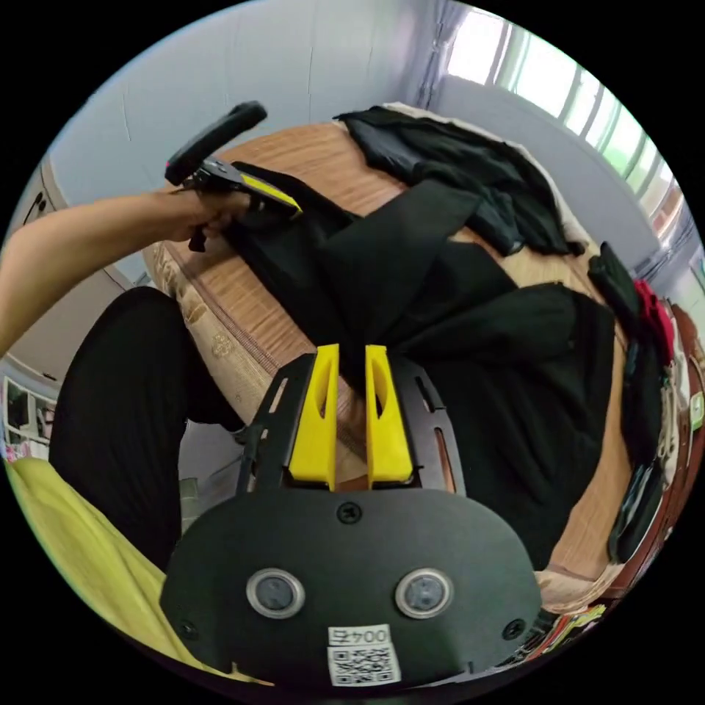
Depth comparison of the surface at (496, 232) and the surface at (219, 346): the farther is the surface at (496, 232).
Measured from the camera, the surface at (228, 355) is 21.2 cm away.
Looking at the surface at (240, 252) and the surface at (172, 379), the camera sits closer to the surface at (172, 379).
The 3D distance between the surface at (224, 330) and the surface at (219, 346) comes to 2.1 cm.
Going straight from the surface at (496, 232) to the surface at (240, 252) covers 44.3 cm.
